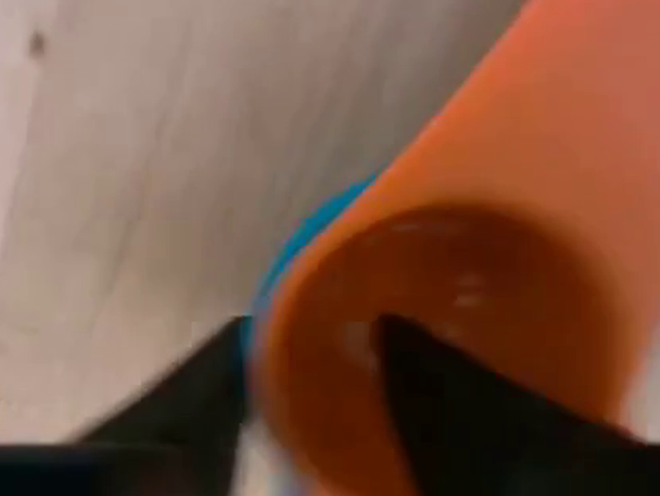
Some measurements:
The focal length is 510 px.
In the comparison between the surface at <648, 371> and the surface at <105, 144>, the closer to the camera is the surface at <105, 144>.
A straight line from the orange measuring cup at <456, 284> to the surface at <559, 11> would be 54 mm long.
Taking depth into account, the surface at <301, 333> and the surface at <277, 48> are 56 mm apart.
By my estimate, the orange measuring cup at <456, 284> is 110 mm from the camera.
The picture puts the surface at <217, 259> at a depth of 107 mm.
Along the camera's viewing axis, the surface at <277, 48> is 98 mm out.
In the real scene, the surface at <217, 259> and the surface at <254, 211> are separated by 13 mm, point to point.
